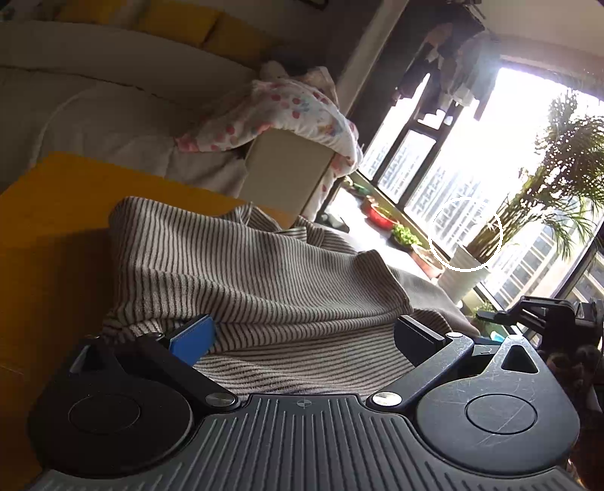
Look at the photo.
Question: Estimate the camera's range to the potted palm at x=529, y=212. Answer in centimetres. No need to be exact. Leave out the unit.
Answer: 147

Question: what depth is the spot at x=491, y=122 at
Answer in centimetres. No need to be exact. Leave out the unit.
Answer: 204

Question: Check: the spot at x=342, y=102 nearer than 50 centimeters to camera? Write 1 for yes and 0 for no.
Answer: 0

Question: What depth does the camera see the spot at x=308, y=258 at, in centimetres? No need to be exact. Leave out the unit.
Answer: 26

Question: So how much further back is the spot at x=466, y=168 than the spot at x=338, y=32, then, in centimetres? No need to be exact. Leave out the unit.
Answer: 131

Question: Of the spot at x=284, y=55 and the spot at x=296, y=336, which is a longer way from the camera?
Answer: spot at x=284, y=55

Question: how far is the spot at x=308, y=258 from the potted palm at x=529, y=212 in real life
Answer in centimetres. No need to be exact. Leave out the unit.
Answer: 198

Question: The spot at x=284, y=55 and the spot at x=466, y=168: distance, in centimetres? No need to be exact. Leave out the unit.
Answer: 209

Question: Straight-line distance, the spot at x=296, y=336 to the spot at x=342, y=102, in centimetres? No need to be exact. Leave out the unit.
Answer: 108

